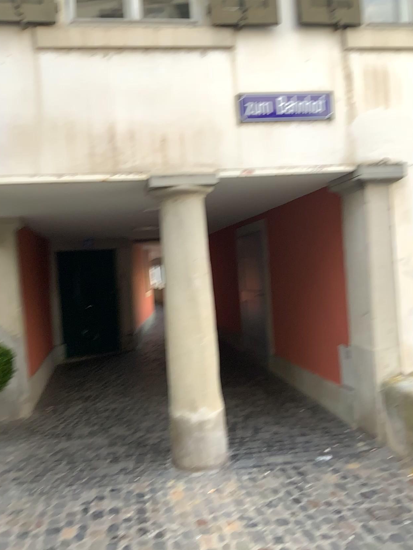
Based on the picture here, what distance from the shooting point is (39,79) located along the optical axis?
3783 millimetres

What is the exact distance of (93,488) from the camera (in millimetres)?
3745

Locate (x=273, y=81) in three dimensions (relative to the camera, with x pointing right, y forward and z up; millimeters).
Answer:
(523, 4094, 1494)

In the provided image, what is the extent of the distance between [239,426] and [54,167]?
9.19 ft

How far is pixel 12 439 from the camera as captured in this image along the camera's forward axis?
16.0 ft

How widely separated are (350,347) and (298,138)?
1820 mm

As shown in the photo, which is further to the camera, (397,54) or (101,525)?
(397,54)

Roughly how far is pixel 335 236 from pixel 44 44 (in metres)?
2.79

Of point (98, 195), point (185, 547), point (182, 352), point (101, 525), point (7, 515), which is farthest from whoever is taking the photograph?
point (98, 195)

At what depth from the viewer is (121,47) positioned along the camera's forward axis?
3.89 m

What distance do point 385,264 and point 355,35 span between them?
1836 mm

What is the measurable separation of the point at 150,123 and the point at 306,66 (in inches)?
51.8

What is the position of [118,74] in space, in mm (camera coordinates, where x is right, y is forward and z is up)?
(-639, 3888, 1462)

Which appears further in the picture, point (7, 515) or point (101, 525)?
point (7, 515)

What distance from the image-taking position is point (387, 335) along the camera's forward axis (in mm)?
4266

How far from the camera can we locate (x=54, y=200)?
443 cm

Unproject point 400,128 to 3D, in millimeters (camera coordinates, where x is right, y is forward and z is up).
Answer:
(1570, 4267, 1188)

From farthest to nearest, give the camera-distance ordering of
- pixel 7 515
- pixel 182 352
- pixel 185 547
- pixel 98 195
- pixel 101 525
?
pixel 98 195 > pixel 182 352 > pixel 7 515 > pixel 101 525 > pixel 185 547

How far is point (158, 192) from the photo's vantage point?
417 cm

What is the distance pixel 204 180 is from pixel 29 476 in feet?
8.60

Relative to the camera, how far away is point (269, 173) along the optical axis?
4111 mm

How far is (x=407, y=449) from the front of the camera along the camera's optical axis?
149 inches

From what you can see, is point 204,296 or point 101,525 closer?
point 101,525
